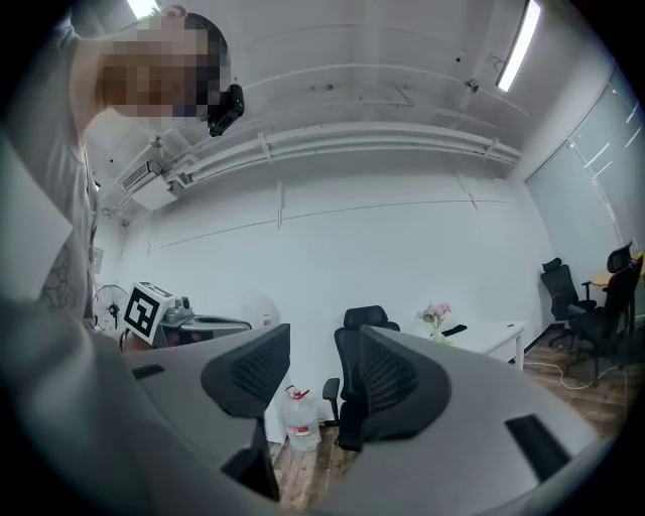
From the lens, the spot at pixel (369, 288) is about 1.29 metres away.
Of the spot at pixel (246, 284) and the spot at pixel (355, 170), the more distant from the viewpoint is the spot at pixel (355, 170).
The scene depth at the spot at pixel (350, 270) is 1.35 metres.
The additional distance from the camera to the spot at pixel (336, 175), beyond the spot at pixel (306, 252), is 0.26 metres.
The spot at pixel (414, 274) is at a depth of 1.28 metres.
The actual distance between the spot at pixel (355, 170) and the spot at pixel (414, 274) is close to 1.36 metres.
